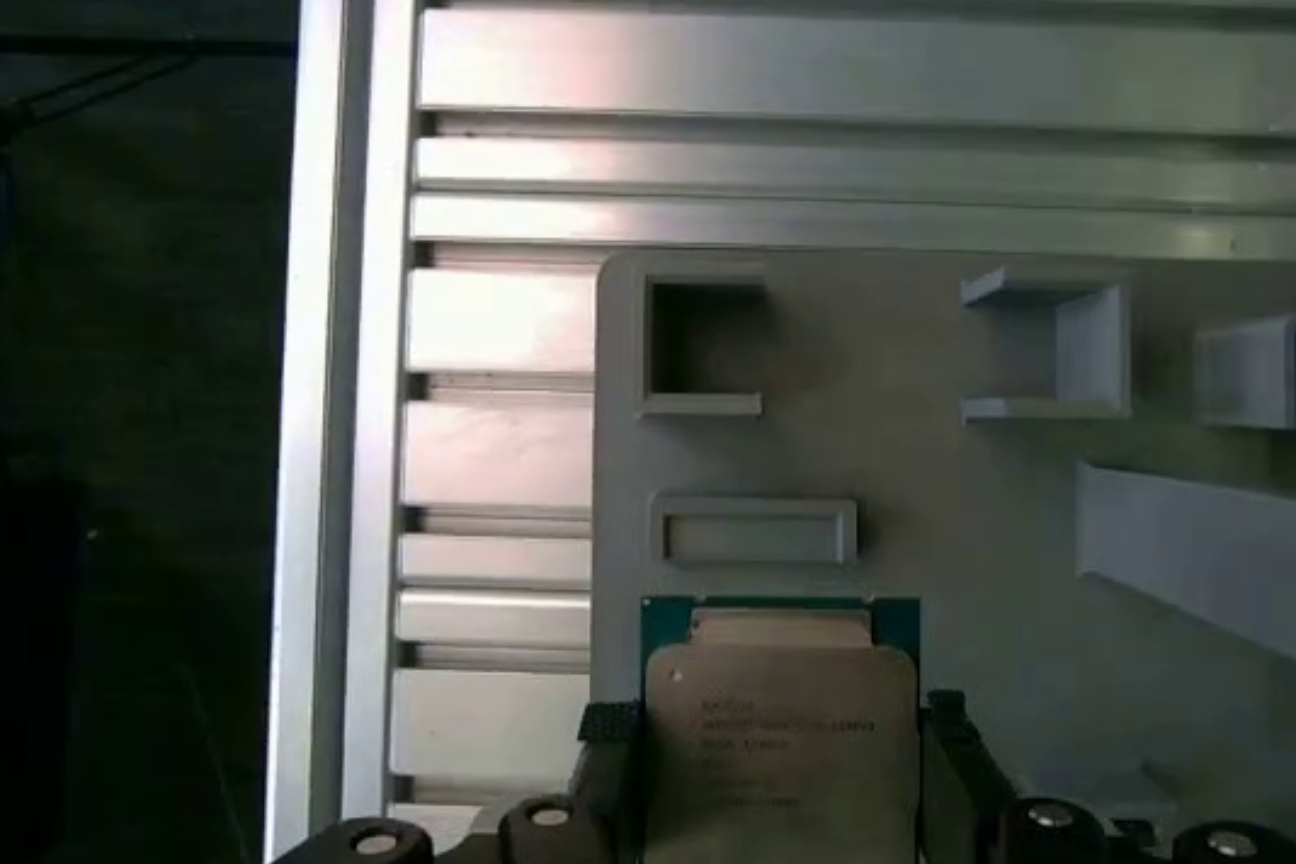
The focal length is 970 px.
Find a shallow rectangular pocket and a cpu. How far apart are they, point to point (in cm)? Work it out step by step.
Shallow rectangular pocket: pixel (753, 532), depth ≈ 27.0 cm
Cpu: pixel (785, 765), depth ≈ 14.9 cm
Offset in the image plane ≈ 1.5 cm
Depth offset = 27.0 - 14.9 = 12.1 cm
Straight-line distance = √(offset in the image plane² + depth offset²) = √(1.5² + 12.1²) = 12.2 cm
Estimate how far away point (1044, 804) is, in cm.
11.3
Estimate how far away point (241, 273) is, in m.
1.160
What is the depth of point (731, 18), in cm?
29.4
